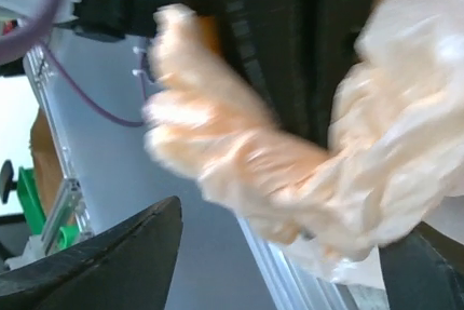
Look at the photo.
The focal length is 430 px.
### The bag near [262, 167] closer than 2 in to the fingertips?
yes

